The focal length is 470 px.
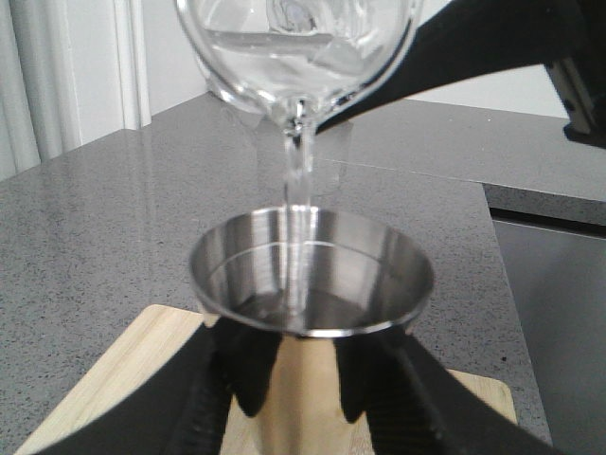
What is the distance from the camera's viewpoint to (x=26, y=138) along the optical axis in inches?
25.39

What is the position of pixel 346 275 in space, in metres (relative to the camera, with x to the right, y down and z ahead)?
(0.010, 0.016, 0.109)

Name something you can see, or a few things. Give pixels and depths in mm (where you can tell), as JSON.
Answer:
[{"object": "beaker", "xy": [298, 48]}, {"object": "steel jigger", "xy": [312, 285], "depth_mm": 111}]

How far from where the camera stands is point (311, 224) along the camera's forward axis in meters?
0.111

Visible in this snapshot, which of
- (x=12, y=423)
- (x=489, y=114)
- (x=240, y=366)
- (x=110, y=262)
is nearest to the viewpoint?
(x=240, y=366)

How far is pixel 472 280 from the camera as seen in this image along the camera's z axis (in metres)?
0.484

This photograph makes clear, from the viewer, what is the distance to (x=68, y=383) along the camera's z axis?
0.320m

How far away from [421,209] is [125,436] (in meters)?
0.600

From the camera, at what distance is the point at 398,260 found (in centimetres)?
10.1

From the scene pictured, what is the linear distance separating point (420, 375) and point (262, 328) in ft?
0.103

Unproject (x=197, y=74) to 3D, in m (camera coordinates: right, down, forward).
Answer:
(-0.244, -0.308, 1.077)

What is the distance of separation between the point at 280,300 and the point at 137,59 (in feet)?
2.682

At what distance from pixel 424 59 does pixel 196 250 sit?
6.7 cm

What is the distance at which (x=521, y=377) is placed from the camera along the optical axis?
361 mm

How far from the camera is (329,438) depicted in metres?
0.092

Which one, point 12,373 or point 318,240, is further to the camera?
point 12,373

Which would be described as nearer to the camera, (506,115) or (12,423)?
(12,423)

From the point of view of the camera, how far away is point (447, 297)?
451 mm
